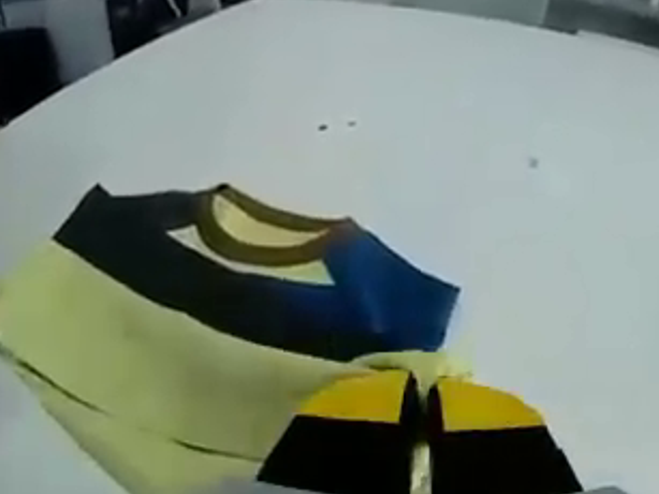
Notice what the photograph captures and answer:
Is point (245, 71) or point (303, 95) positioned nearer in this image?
point (303, 95)

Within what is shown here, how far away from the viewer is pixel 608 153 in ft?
1.406

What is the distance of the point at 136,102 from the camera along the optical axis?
1.851 ft

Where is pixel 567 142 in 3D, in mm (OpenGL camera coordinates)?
(267, 112, -449)

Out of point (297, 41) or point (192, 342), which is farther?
point (297, 41)

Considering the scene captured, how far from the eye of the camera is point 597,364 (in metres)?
0.248

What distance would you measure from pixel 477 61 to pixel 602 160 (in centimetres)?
30.7

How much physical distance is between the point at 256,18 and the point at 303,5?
0.481 feet

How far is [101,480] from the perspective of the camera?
8.35 inches

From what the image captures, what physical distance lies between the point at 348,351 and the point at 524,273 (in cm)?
14.5

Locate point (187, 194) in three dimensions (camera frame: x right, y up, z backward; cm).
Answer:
(-12.9, 4.3, -39.6)

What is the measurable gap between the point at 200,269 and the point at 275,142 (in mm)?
191

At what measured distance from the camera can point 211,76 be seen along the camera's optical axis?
616 millimetres

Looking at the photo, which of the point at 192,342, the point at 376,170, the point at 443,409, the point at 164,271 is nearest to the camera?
the point at 443,409

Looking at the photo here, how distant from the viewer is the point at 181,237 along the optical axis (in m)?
0.355

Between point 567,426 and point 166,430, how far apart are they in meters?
0.221

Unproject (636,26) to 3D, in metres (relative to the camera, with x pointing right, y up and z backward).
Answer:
(1.334, 0.938, -1.477)

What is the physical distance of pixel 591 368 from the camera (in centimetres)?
24.7

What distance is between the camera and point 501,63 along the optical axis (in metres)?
0.635

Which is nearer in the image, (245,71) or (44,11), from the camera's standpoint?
(245,71)

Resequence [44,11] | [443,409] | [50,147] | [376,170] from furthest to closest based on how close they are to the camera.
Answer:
[44,11] → [50,147] → [376,170] → [443,409]

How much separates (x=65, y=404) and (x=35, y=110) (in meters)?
0.532

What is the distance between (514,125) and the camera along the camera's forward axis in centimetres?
48.1
